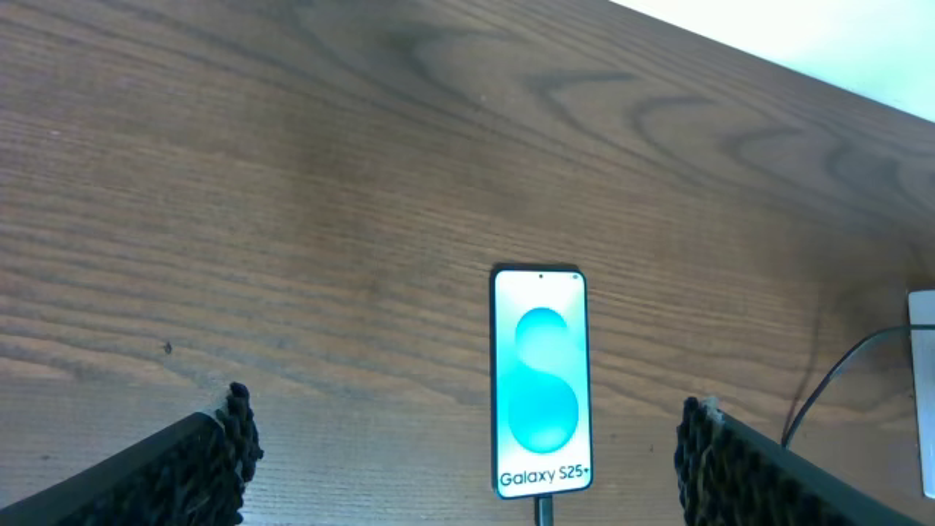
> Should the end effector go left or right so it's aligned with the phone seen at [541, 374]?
Right
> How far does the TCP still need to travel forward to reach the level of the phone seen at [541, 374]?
19.6 cm
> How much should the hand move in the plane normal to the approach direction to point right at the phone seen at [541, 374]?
Right: 5.0 cm; down: 14.6 cm
